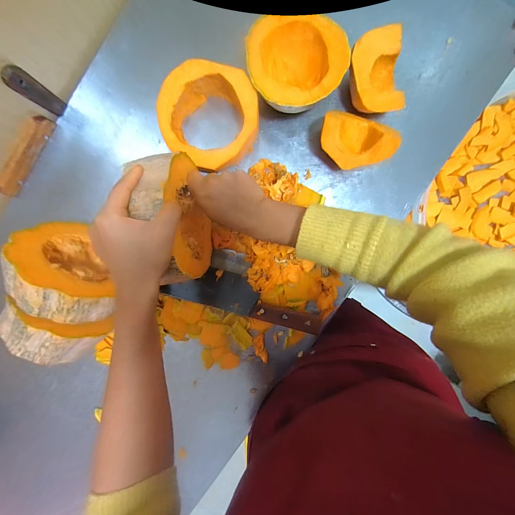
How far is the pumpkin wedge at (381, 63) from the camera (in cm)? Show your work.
Endpoints: (375, 28), (379, 113)
True size ≈ 13.6 cm
Apparent size = sqrt((379 - 375)^2 + (113 - 28)^2) = 85 px
Focal length ≈ 250 px
Distance = focal length * true size / apparent size = 250 * 13.6 / 85 = 40.0 cm
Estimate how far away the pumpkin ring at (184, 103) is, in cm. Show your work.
Endpoints: (207, 60), (207, 169)
True size ≈ 17.7 cm
Apparent size = 169 - 60 = 109 px
Distance = focal length * true size / apparent size = 250 * 17.7 / 109 = 40.6 cm
